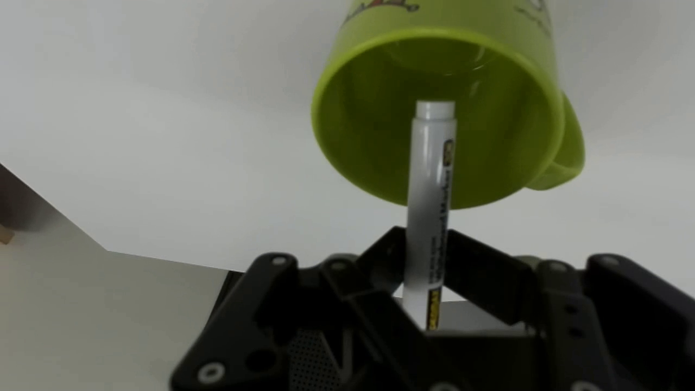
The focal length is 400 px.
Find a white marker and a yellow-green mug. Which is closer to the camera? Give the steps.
White marker: pixel (433, 139), depth ≈ 13.3 cm
Yellow-green mug: pixel (462, 50), depth ≈ 20.1 cm
Comparison: 13.3 < 20.1
Closer: white marker
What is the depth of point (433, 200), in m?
0.14
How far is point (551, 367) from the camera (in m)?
0.07
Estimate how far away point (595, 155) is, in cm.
25.5
